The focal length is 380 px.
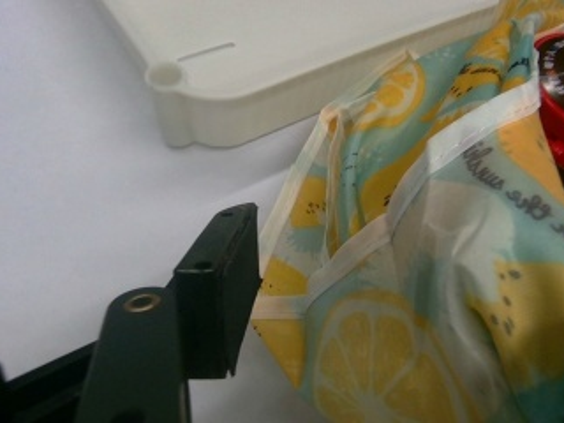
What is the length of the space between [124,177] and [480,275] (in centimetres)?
15.6

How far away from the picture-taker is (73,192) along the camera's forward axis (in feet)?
0.558

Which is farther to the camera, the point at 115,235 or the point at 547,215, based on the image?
the point at 115,235

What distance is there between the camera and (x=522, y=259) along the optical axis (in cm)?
6.2

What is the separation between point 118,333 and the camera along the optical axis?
0.212 ft

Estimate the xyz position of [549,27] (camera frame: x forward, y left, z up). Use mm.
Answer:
(148, -110, 76)

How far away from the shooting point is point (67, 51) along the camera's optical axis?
0.212 m

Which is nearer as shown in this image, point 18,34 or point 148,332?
point 148,332

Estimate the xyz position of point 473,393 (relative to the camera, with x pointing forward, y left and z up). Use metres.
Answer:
(0.064, -0.034, -0.032)

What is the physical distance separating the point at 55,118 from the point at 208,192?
0.083 meters

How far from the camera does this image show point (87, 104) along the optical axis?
0.640ft

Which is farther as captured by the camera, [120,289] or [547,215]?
[120,289]

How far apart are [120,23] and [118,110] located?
1.71 inches

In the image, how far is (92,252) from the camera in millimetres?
157

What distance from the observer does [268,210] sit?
0.566ft

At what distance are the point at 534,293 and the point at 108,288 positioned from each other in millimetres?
141

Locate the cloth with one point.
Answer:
(434, 291)

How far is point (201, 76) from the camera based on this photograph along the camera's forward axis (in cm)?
20.9
